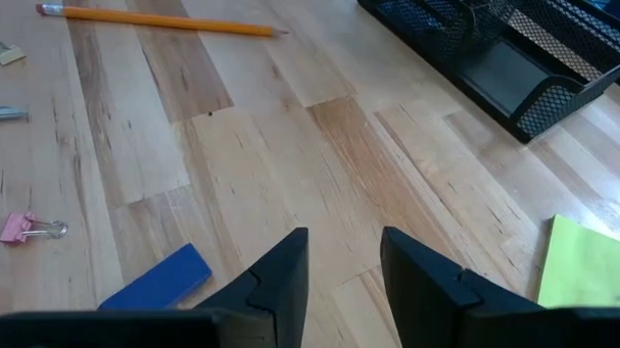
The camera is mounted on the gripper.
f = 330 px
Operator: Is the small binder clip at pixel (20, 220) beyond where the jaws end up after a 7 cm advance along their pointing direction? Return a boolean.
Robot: False
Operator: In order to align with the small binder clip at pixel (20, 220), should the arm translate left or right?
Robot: Left.
